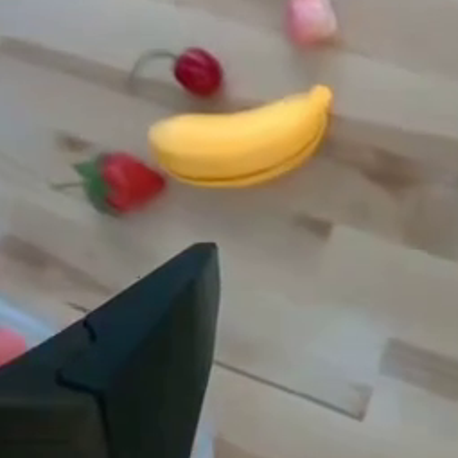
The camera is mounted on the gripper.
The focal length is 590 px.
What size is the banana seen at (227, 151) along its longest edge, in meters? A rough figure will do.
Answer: My estimate is 0.09 m.
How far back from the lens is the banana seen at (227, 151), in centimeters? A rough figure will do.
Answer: About 28 cm.
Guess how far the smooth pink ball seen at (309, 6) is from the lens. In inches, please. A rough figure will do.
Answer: Its depth is about 12 in.
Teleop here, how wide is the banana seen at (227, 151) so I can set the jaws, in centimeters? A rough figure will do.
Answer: Approximately 4 cm.
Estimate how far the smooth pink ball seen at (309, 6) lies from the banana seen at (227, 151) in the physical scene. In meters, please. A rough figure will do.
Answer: roughly 0.08 m
